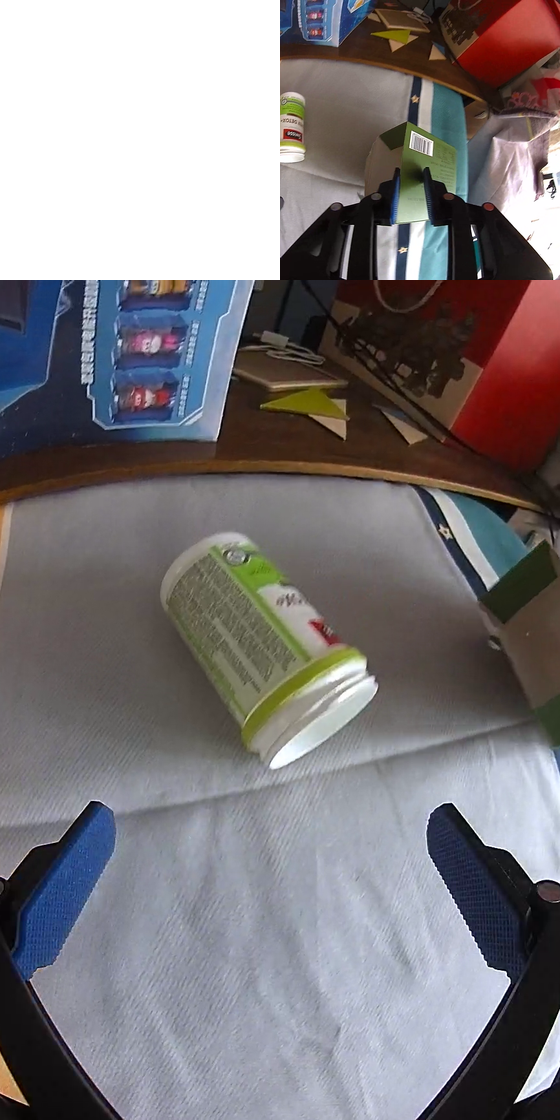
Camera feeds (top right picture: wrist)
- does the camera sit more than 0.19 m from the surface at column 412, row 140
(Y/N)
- N
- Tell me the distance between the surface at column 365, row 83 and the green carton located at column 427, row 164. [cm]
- Somewhere around 17.6 cm.
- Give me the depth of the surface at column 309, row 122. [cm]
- It's 14.8 cm away.
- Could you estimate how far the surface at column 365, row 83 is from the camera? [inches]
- Close to 8.0 in.
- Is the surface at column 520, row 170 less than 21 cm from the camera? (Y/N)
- N
